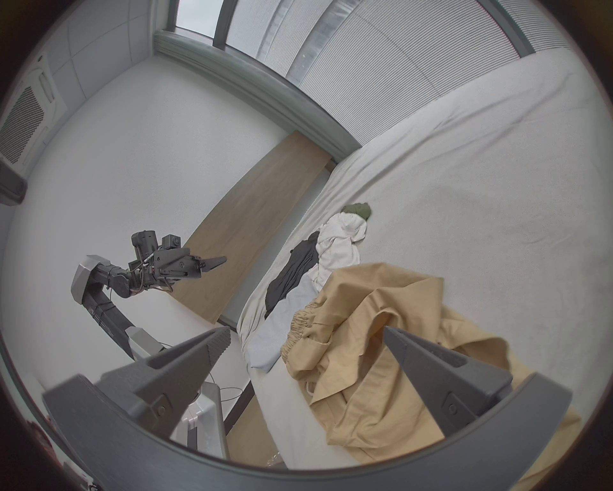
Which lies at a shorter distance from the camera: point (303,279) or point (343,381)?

point (343,381)

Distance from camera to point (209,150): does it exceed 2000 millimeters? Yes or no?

no

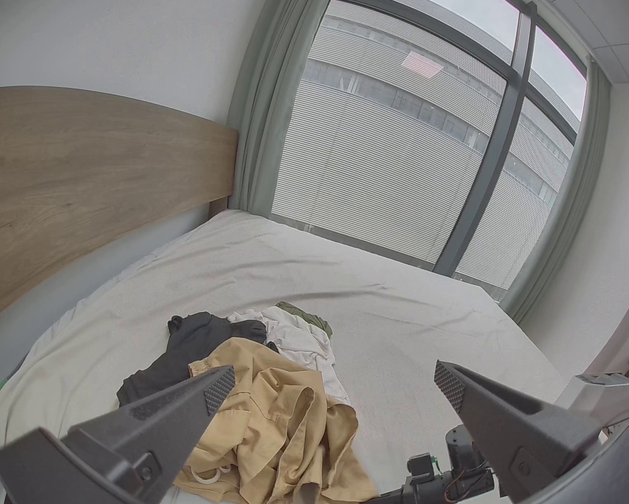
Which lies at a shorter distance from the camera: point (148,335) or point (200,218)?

point (148,335)

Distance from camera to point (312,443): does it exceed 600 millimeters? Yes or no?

no

